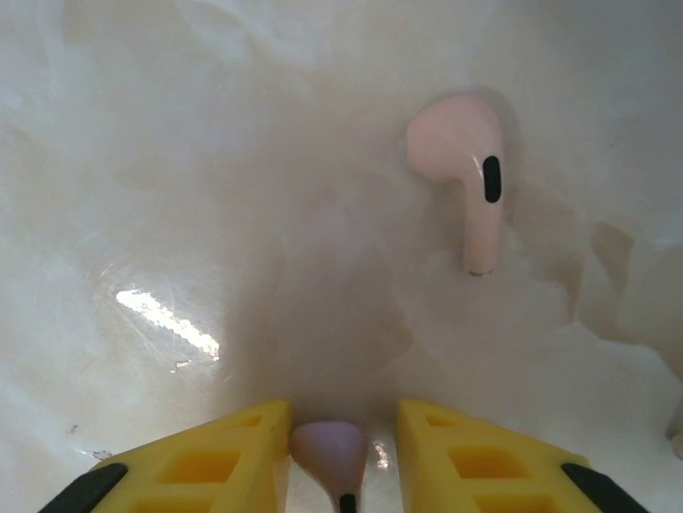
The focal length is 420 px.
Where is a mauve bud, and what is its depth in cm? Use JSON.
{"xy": [329, 444], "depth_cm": 8.7}
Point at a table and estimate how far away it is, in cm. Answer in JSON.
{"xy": [160, 160], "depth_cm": 8.3}
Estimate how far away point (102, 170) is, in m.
0.083
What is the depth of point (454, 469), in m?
0.063
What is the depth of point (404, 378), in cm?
9.1
